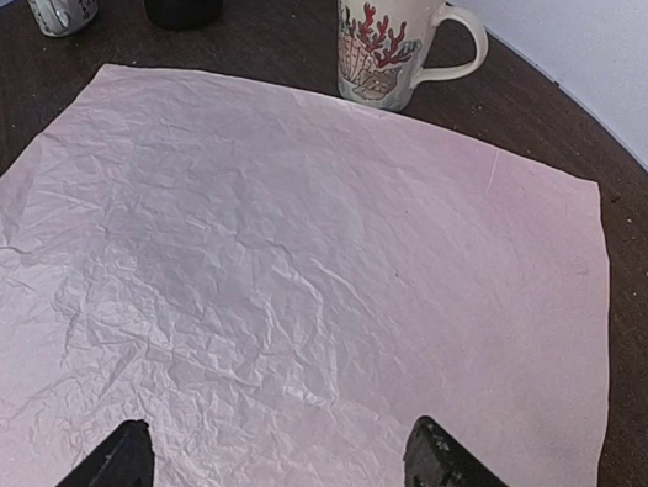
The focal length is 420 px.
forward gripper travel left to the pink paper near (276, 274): 19 cm
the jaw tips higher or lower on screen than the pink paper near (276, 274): lower
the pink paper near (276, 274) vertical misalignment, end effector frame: down by 7 cm
